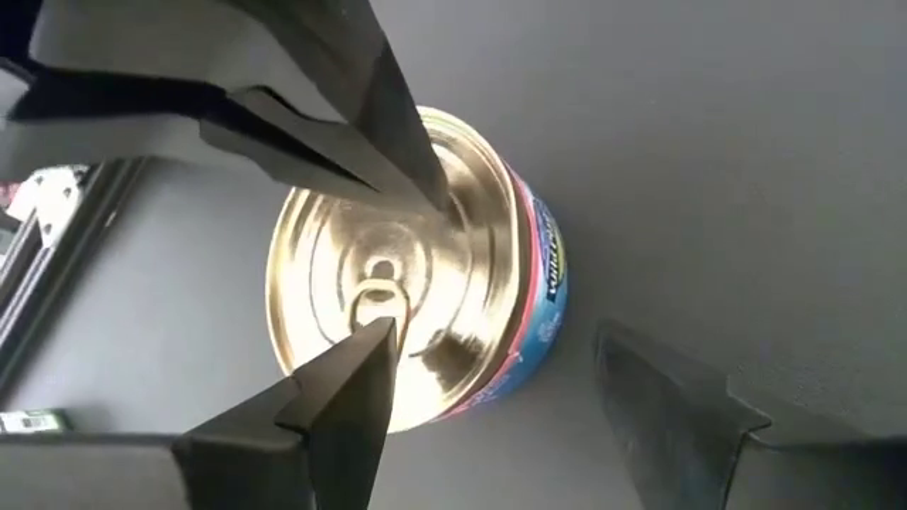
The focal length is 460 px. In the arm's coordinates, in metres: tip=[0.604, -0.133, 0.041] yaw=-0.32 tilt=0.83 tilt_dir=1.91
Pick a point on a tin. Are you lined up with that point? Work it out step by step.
Tin: at (458, 271)
Going straight down, the gripper lands at: (499, 339)
Offset right in the picture ≈ -0.006 m
Offset up in the picture ≈ 0.016 m
Picture right, in the arm's axes = (cos(yaw), sin(yaw)) = (cos(-0.32), sin(-0.32)) = (0.949, -0.315)
Picture up, in the arm's axes = (-sin(yaw), cos(yaw)) = (0.315, 0.949)
Move = offset right × picture right + offset up × picture up = -0.006 × (0.949, -0.315) + 0.016 × (0.315, 0.949) = (-0.001, 0.017) m
New position = tip + move = (0.604, -0.133) + (-0.001, 0.017) = (0.603, -0.116) m
Distance to move = √((-0.001)² + 0.017²) = 0.017 m
Lined up (within 0.02 m)? 0.017 < 0.02, so yes
